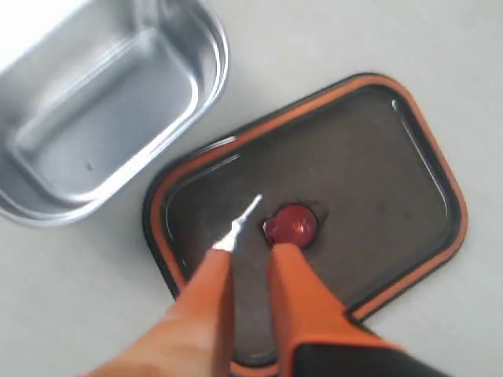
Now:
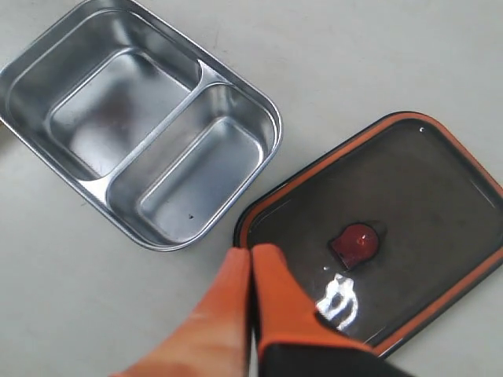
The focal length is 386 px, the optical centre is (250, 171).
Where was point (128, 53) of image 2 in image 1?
out of view
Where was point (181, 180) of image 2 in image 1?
[79, 111]
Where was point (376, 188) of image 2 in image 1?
[326, 164]
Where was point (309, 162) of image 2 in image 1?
[254, 117]
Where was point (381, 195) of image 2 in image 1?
[330, 174]
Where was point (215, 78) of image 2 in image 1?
out of view
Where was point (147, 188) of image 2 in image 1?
[27, 114]
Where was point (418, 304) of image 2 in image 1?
[344, 302]
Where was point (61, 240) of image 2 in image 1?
out of view
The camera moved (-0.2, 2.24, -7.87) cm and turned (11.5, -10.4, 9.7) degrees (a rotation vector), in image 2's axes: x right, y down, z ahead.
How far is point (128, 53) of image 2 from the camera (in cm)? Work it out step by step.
Match in image 1: out of view, so can't triangulate
Estimated depth ≈ 40.6 cm
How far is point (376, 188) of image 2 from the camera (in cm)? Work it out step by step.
Match in image 1: (326, 164)
Lens distortion: small
Without the rotation = (326, 164) rotated by (-11.5, 10.4, -9.7) degrees = (408, 224)
Parallax in y = 224 − 188 = 36 px
Pixels from centre = 224 − 171 = 53 px
Depth = (focal length × move down − pixels from centre × move ahead) / parallax = (386 × 2.24 − 53 × (-7.87)) / 36 = (864.64 − (-417.11)) / 36 = 1281.75 / 36 = 35.6 cm
